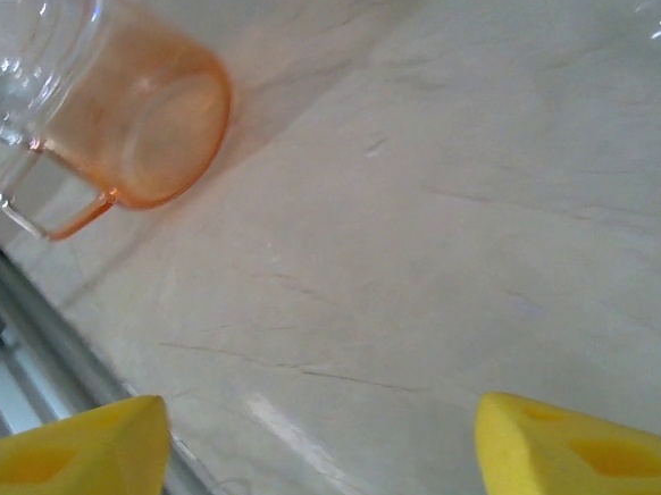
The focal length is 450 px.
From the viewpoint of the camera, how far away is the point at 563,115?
0.173 metres

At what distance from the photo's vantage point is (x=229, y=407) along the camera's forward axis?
0.198 meters

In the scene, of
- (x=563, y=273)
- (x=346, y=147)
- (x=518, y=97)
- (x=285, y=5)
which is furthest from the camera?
(x=285, y=5)

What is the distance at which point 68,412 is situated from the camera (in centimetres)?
23.9

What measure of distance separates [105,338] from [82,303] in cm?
3.3

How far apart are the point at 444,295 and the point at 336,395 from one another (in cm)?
5.8

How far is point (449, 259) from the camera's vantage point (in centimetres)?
17.6

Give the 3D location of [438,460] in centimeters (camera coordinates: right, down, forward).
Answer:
(3.8, 7.5, 15.7)

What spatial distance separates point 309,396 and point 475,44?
0.549 feet

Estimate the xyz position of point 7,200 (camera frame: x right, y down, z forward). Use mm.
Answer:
(-246, -36, 327)

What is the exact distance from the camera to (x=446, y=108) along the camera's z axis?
0.638 feet

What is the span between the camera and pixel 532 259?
16.3cm

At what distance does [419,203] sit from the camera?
0.615ft

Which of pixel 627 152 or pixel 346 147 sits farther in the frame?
pixel 346 147

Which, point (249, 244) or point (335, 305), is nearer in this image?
point (335, 305)

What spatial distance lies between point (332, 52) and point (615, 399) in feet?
0.638

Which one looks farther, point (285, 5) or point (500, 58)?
point (285, 5)

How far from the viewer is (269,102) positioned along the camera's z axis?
24.0 cm

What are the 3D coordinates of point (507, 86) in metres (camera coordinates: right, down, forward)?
(0.072, -0.066, 0.186)

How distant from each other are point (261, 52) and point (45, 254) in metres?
0.193

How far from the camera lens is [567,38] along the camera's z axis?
0.593 ft

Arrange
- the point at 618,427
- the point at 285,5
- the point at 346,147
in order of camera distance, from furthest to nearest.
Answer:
the point at 285,5
the point at 346,147
the point at 618,427

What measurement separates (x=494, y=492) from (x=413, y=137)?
14.6 centimetres
